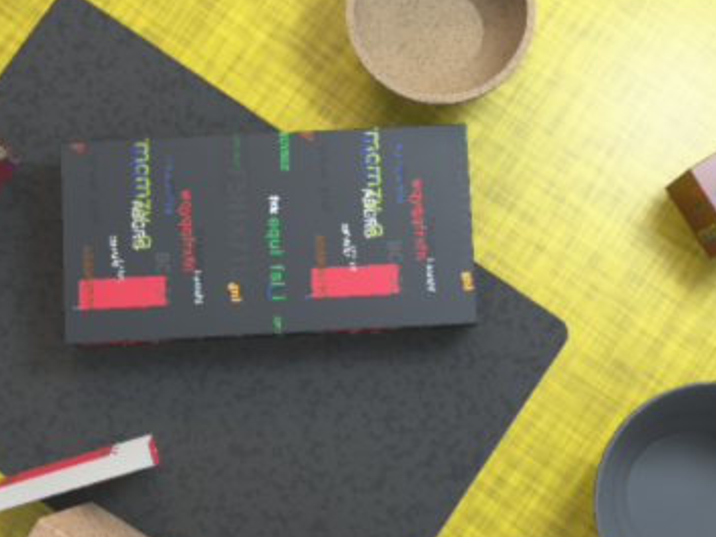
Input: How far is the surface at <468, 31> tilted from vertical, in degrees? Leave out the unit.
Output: 90
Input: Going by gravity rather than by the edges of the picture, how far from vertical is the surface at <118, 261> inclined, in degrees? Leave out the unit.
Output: 90
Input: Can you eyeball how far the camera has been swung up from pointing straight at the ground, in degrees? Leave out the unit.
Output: 6
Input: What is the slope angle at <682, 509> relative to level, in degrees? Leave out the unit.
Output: 0
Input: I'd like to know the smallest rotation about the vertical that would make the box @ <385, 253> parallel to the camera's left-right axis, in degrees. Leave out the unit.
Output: 3
